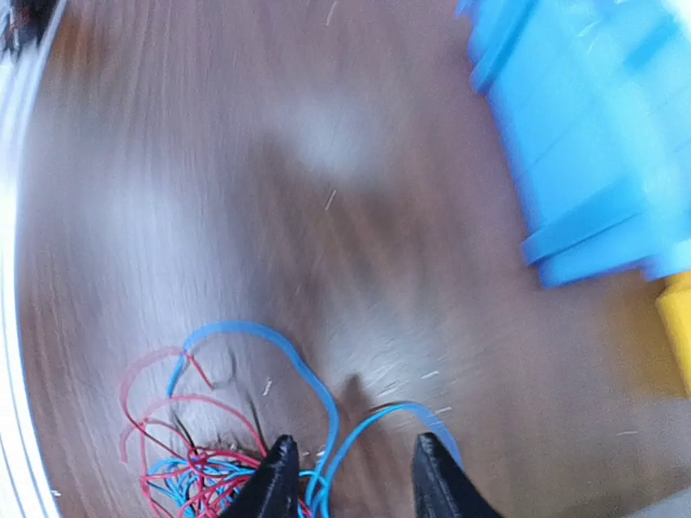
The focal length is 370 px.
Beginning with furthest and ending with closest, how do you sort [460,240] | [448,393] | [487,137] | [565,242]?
[487,137]
[460,240]
[448,393]
[565,242]

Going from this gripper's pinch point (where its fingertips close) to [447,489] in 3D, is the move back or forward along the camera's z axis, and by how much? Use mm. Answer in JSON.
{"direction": "back", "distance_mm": 29}

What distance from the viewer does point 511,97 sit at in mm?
218

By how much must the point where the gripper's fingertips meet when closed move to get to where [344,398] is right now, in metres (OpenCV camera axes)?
(-0.005, 0.025, 0.102)

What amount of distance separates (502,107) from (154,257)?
0.258m

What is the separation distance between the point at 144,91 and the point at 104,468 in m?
0.277

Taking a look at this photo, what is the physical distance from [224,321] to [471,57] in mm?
272

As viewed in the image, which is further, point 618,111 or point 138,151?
point 138,151

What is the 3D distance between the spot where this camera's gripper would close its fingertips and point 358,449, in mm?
109

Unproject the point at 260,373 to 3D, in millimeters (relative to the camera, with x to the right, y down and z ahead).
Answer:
(-51, 66, 195)

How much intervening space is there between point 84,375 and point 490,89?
34.9cm

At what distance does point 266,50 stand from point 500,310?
25.5 centimetres

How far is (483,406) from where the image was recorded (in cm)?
19.6

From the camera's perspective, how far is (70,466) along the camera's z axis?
0.168 metres

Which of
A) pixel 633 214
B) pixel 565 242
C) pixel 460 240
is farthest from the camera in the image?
pixel 460 240

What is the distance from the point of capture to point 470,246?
22.0 centimetres

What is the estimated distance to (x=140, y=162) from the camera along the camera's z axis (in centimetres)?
22.3

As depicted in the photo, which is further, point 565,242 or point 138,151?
point 138,151

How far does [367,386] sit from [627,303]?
200mm

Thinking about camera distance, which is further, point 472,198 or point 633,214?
point 472,198

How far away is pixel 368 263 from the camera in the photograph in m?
0.214

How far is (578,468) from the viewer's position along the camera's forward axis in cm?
18.5

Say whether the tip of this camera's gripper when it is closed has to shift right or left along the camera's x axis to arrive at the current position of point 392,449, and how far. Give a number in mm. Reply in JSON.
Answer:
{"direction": "right", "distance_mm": 22}

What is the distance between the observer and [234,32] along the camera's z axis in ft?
0.842

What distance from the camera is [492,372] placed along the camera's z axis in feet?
0.659

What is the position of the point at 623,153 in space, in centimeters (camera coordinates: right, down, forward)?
(11.7, -4.4, 12.3)

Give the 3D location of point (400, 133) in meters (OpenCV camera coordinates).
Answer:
(0.033, -0.083, 0.237)
